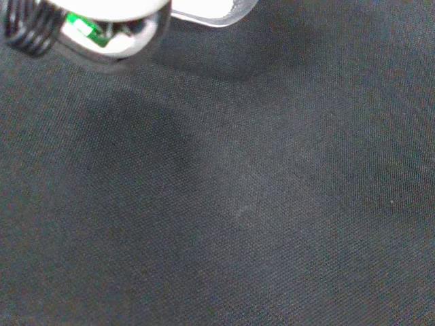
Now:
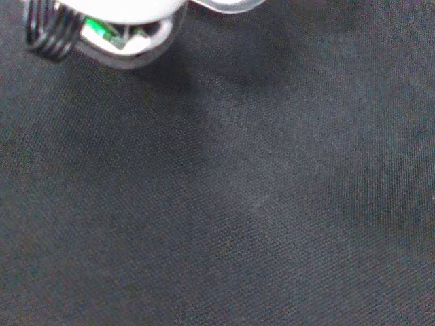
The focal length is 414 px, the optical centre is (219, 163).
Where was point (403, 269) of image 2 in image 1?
[364, 265]
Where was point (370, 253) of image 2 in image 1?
[336, 252]
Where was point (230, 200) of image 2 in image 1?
[214, 211]
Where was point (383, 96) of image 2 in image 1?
[347, 111]
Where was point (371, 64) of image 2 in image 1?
[337, 81]
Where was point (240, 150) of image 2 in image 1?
[222, 166]
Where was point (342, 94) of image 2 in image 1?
[312, 111]
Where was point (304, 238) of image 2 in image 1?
[279, 241]
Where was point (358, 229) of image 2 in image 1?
[325, 231]
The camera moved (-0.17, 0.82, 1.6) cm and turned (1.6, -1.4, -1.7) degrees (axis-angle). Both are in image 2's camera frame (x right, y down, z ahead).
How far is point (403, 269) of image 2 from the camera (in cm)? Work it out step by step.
Match in image 1: (364, 265)
Lens distortion: small
Corrected for the turn = (364, 265) rotated by (-1.6, 1.4, 1.7) degrees = (373, 283)
Shift in x = 373 − 403 = -30 px
Pixels from centre = 373 − 219 = 154 px
Depth = (focal length × move right − pixels from centre × move ahead) / shift = (414 × (-0.17) − 154 × 1.6) / (-30) = (-70.38 − 246.4) / (-30) = -316.78 / (-30) = 10.6 cm
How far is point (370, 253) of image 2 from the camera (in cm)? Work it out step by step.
Match in image 1: (336, 252)
Lens distortion: small
Corrected for the turn = (336, 252) rotated by (-1.6, 1.4, 1.7) degrees = (345, 269)
Shift in x = 345 − 370 = -25 px
Pixels from centre = 345 − 219 = 126 px
Depth = (focal length × move right − pixels from centre × move ahead) / shift = (414 × (-0.17) − 126 × 1.6) / (-25) = (-70.38 − 201.6) / (-25) = -271.98 / (-25) = 10.9 cm
